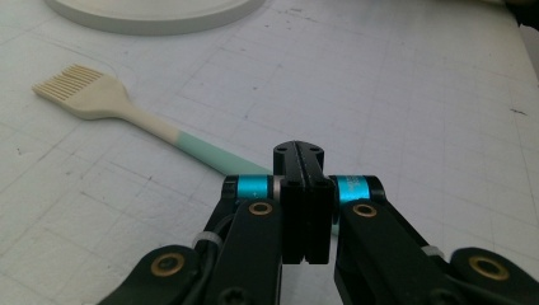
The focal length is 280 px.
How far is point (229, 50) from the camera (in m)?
0.21
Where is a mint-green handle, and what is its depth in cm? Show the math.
Location: (229, 164)
Edge pixels: (218, 170), (226, 151)
Size in pixels = √((226 - 218)² + (170 - 151)²) = 21 px
Real size ≈ 1.1 cm
Distance from the camera = focal length · real size / size in pixels = 280 · 1.1 / 21 = 14.7 cm
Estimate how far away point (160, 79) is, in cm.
18.2
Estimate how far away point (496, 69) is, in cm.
22.5
